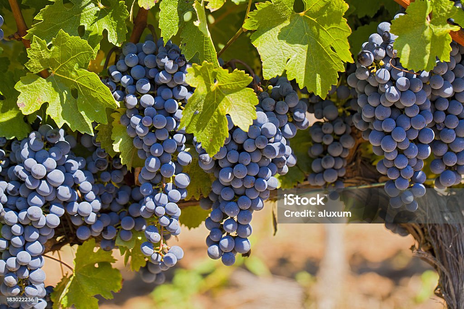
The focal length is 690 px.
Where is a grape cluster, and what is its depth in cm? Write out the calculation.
Position in the image: (156, 140)
Endpoints: (149, 38), (161, 278)
Apparent size = sqrt((161 - 149)**2 + (278 - 38)**2) = 240 px
True size ~ 21.3 cm
Depth = focal length * true size / apparent size = 690 * 21.3 / 240 = 61.2 cm
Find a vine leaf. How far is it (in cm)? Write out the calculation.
Position in the image: (64, 83)
Endpoints: (32, 42), (92, 134)
Apparent size = sqrt((92 - 32)**2 + (134 - 42)**2) = 110 px
True size ~ 9.4 cm
Depth = focal length * true size / apparent size = 690 * 9.4 / 110 = 59.0 cm
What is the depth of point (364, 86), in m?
0.619
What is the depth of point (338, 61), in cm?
58.0
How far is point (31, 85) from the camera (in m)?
0.581
